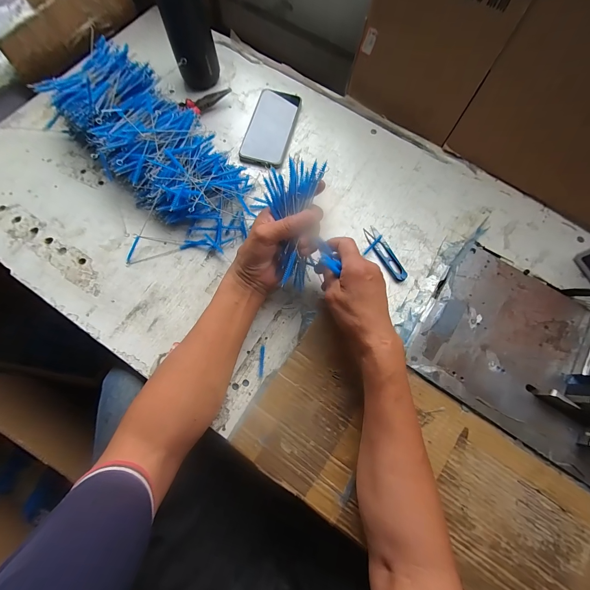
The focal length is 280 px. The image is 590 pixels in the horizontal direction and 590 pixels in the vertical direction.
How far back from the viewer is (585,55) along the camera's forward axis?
0.38 meters

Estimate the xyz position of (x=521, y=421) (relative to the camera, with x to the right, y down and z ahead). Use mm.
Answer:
(294, 164, 365)

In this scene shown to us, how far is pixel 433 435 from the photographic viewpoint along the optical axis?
0.37m

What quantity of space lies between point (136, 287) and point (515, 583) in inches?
23.94

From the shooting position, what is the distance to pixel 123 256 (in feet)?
1.42

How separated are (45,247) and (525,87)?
78.3 centimetres

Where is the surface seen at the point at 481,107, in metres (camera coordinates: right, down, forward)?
(0.307, -0.309, 0.462)

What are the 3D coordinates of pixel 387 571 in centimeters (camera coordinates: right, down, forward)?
(9.1, 27.1, 27.5)

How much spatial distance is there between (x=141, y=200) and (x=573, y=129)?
26.83 inches

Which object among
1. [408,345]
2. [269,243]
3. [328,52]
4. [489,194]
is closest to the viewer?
[269,243]

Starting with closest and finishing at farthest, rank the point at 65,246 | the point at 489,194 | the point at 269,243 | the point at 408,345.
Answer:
1. the point at 269,243
2. the point at 408,345
3. the point at 65,246
4. the point at 489,194

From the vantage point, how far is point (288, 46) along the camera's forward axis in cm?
69.8

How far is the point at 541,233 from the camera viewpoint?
0.47m

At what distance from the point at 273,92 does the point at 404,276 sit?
423mm

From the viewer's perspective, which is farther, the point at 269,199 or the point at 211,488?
the point at 211,488

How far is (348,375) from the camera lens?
386 mm

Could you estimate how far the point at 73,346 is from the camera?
88.7 centimetres

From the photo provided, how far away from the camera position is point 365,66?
0.52 metres

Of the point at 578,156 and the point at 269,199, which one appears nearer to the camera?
the point at 269,199

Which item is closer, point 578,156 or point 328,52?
point 578,156

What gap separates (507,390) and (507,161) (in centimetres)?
39.5

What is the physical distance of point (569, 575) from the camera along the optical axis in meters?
0.33

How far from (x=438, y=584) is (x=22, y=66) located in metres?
0.97
